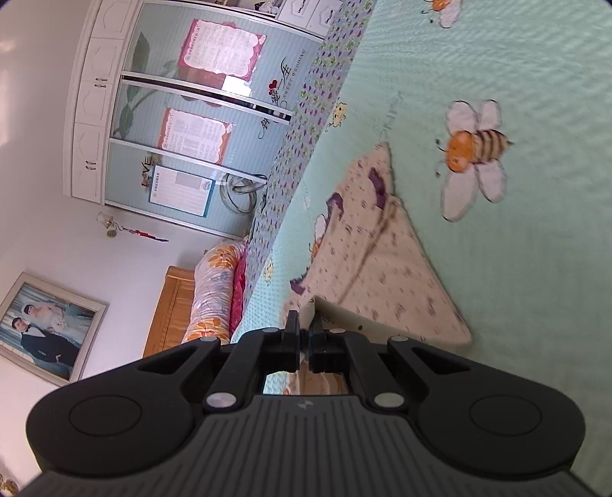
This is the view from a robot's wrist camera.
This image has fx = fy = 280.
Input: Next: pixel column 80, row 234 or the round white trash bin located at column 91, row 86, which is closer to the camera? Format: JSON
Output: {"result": null}
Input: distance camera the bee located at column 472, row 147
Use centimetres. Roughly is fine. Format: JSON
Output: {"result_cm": 24}
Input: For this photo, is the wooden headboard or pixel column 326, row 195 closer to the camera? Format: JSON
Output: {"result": "pixel column 326, row 195"}
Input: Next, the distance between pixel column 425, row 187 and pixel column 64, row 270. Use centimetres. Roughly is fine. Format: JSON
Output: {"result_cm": 252}
